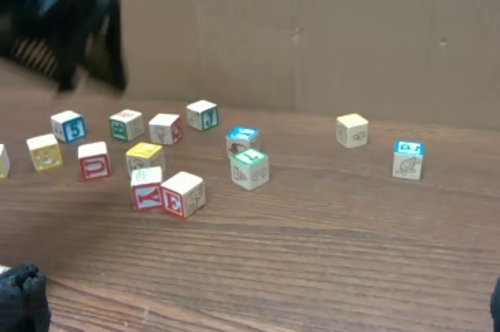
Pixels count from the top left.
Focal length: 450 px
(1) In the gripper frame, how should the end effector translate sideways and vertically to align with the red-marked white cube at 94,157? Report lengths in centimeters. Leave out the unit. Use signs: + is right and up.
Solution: (-20.5, -16.1)
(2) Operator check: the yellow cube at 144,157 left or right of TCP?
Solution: left
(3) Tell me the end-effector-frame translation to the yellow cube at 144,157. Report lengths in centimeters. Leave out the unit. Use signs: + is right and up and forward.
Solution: (-14.7, -15.6, 34.6)
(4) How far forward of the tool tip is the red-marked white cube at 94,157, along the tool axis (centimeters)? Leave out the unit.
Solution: 35.3
